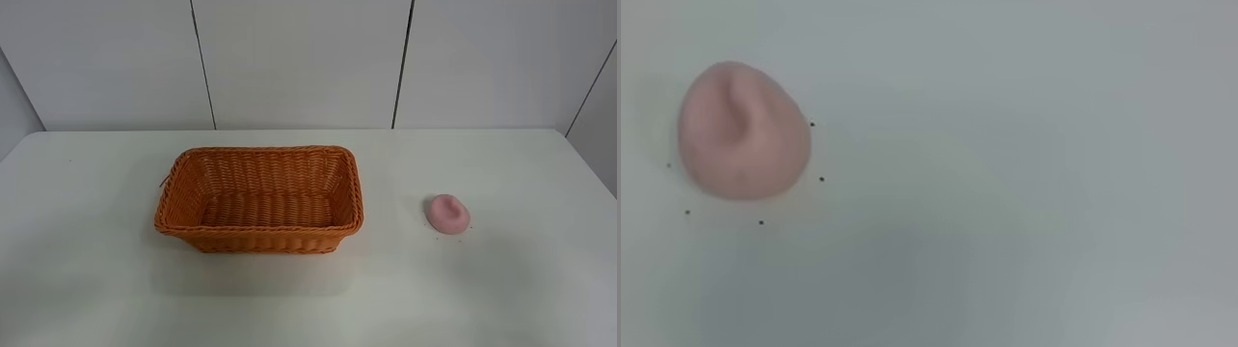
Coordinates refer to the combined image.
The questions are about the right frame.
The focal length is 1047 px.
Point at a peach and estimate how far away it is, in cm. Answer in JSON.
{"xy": [746, 130], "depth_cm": 48.9}
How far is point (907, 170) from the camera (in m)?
0.509
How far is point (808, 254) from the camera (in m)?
0.476
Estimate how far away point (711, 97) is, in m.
0.504
